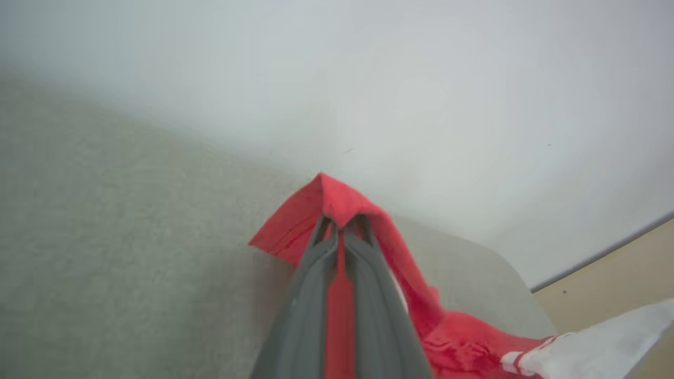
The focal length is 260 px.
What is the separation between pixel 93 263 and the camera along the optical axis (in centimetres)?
14.1

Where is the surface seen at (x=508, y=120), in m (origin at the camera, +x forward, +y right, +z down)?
(0.464, 0.315, -0.151)

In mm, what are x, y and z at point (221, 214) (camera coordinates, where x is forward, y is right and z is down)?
(221, -101, 11)

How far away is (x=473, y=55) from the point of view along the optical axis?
37.7 cm

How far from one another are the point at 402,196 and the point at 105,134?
489 mm

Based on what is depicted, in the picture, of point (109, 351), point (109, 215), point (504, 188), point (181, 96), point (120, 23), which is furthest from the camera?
point (504, 188)

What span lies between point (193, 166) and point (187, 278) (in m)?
0.122

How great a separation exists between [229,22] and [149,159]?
209 millimetres

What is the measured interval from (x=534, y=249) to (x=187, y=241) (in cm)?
98.0

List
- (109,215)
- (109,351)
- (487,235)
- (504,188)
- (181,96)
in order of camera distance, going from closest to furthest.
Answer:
(109,351)
(109,215)
(181,96)
(504,188)
(487,235)

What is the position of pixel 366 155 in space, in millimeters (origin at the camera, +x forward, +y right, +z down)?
(475, 53, -86)

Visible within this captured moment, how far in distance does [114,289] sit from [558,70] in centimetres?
62.4

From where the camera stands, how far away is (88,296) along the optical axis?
0.425 ft

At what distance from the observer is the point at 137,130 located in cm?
23.6

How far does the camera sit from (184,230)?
0.620 feet

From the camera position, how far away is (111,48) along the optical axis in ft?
0.996

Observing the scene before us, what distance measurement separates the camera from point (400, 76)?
0.384m

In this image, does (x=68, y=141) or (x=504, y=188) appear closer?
(x=68, y=141)

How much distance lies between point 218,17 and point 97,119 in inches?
7.39

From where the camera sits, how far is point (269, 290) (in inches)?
7.72

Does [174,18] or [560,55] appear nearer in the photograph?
[174,18]

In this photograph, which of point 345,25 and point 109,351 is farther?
point 345,25

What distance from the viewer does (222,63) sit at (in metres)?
0.338
